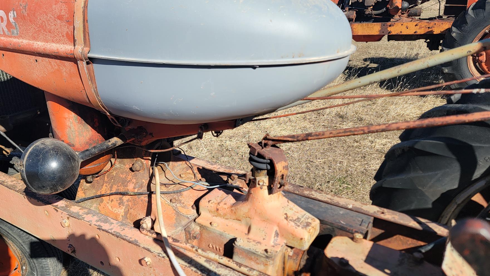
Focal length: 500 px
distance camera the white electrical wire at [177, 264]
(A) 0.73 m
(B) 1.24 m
B
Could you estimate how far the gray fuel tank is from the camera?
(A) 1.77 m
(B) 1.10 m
B
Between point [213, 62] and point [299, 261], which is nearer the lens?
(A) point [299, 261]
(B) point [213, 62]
B
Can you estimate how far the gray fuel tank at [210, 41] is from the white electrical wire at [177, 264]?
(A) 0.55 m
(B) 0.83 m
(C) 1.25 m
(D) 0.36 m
A
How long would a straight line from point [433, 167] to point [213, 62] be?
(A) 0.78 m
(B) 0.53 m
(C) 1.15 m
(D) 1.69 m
A
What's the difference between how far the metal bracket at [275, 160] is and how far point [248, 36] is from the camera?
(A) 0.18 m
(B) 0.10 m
A
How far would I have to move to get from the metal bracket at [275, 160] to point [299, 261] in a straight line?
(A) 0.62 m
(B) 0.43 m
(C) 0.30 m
C
